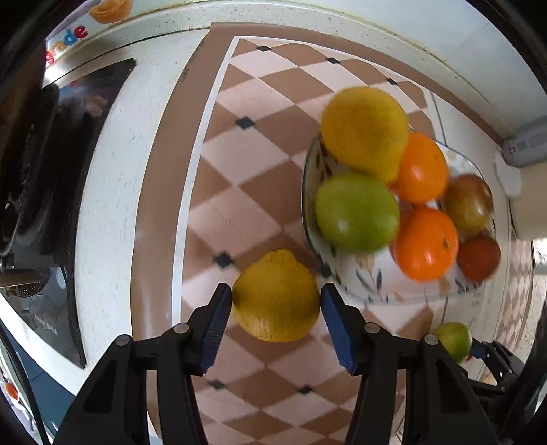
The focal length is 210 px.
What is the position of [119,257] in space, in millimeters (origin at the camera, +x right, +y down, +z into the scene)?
(-142, 23, 152)

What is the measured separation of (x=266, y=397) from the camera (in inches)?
6.10

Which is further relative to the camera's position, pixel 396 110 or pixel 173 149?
pixel 173 149

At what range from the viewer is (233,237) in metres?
0.162

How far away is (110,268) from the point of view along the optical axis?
0.492 ft

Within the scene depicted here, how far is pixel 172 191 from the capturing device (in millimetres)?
159

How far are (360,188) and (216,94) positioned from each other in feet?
0.529

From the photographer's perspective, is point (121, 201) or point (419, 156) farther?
point (121, 201)

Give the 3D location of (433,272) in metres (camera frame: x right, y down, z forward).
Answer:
(0.121, 0.031, 0.124)

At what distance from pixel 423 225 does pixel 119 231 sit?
25.2cm

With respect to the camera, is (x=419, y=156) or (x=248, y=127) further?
(x=248, y=127)

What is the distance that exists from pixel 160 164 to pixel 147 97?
0.094 m

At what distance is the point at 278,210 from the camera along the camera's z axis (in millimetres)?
167

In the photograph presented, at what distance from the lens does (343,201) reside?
0.115 metres

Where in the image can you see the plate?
(359, 274)

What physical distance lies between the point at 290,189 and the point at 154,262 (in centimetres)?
13.0

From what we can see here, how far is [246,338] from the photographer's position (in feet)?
0.518

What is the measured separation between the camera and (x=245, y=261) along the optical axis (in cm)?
16.2
